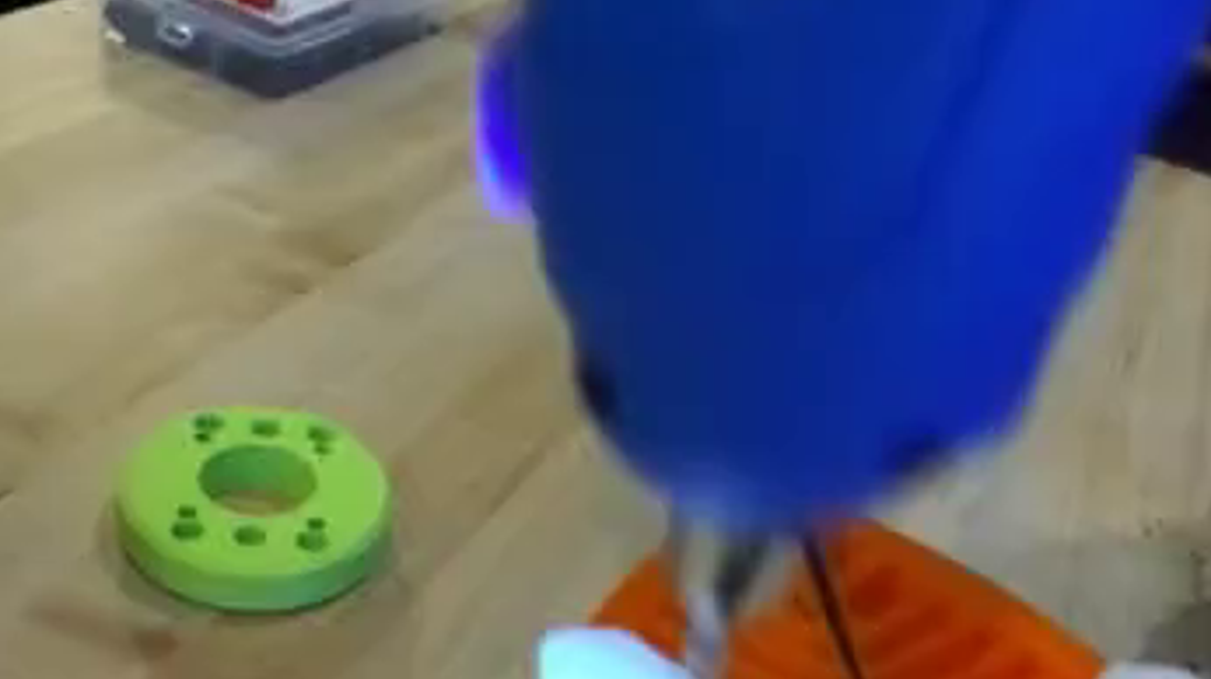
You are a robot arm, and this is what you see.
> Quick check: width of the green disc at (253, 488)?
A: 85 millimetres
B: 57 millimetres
A
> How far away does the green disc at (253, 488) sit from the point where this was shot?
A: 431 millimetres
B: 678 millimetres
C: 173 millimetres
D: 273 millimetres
A
